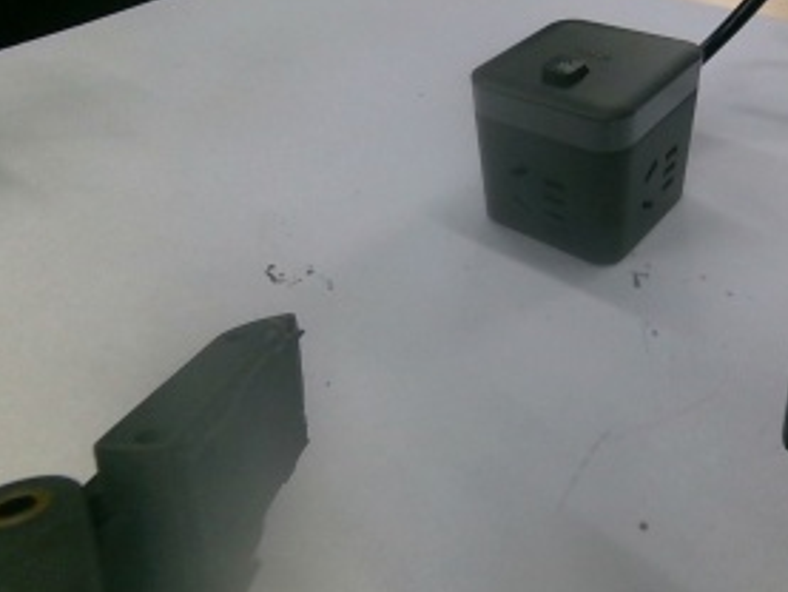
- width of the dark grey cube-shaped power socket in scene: 2.8 in
